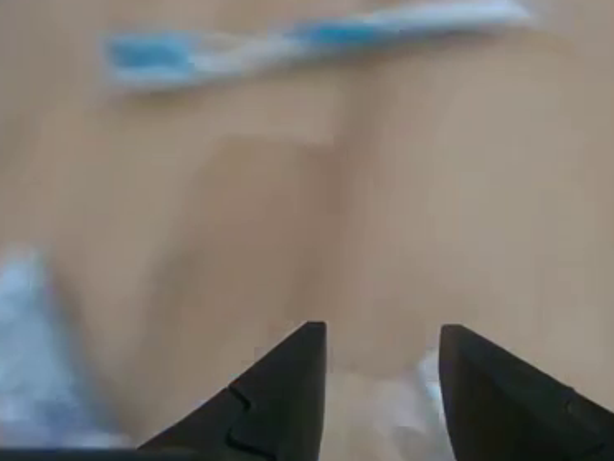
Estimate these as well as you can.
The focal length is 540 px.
Does the blue-and-white toothbrush near [312, 37] lie beyond 30cm of the camera?
No.
Does the spot at [98, 318] lie beyond 40cm of the camera?
No.
Does the blurred white tube near [14, 349] lie beyond 7cm of the camera?
Yes.
Does the spot at [284, 159] lie beyond 30cm of the camera?
No.
Does the spot at [225, 326] lie beyond 6.7cm of the camera?
Yes.
Does the spot at [362, 448] lie beyond 10cm of the camera?
Yes.
Of the two, the spot at [80, 428] and the spot at [63, 12], which is closest to the camera?
The spot at [80, 428], I think.
